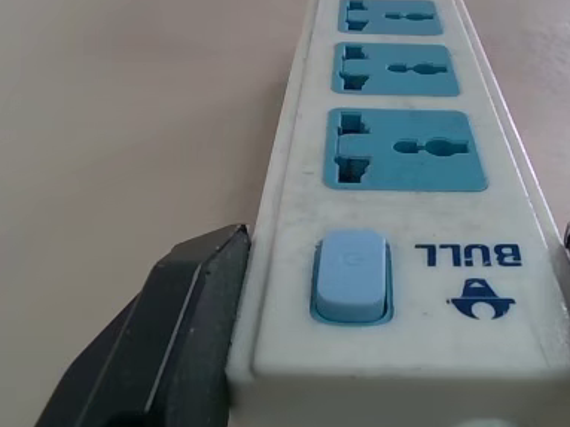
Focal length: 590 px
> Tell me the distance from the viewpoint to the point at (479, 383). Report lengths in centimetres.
8.0 centimetres.
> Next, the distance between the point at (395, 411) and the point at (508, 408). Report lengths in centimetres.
1.6 centimetres.
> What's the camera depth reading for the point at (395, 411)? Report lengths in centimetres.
8.5 centimetres.
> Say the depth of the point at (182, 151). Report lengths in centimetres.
18.5 centimetres.
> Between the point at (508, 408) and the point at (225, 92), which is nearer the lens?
The point at (508, 408).
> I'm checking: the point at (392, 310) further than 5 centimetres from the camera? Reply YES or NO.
YES.
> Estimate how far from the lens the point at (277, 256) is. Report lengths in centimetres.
10.1 centimetres.
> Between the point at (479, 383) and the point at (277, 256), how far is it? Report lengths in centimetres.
3.9 centimetres.
